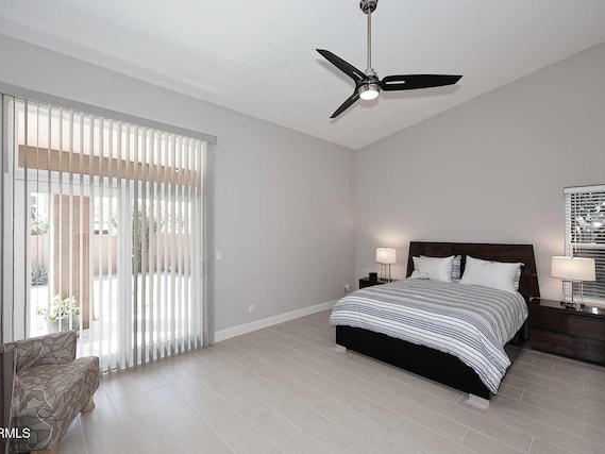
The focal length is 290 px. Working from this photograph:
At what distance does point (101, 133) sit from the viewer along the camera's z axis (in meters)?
2.85

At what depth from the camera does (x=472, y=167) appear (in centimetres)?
472

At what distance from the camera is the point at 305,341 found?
12.8 feet

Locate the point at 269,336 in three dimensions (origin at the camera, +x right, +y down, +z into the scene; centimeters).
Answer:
(-46, 152, 406)

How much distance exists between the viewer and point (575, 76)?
3.90 metres

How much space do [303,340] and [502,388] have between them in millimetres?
2167

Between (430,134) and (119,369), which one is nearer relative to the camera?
(119,369)

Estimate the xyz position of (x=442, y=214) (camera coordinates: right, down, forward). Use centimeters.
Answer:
(235, -22, 502)

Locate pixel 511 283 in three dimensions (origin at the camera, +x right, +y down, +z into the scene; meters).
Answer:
(2.73, 0.73, 3.93)

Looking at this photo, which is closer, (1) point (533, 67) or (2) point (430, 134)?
(1) point (533, 67)

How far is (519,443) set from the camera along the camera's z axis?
2.08 meters

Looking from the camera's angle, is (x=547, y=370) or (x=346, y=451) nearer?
(x=346, y=451)

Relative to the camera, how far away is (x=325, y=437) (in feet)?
6.94

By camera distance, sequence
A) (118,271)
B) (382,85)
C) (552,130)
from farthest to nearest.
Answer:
(552,130)
(118,271)
(382,85)

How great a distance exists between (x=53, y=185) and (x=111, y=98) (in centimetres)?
105

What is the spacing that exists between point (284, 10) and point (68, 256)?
2.97m

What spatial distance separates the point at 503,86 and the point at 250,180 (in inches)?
157

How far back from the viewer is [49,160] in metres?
2.59

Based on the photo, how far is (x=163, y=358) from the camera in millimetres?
3318

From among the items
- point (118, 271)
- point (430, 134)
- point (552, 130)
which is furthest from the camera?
point (430, 134)

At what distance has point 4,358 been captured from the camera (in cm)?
172

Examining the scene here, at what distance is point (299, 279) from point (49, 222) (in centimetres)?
340

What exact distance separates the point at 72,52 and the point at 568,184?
5.84 m
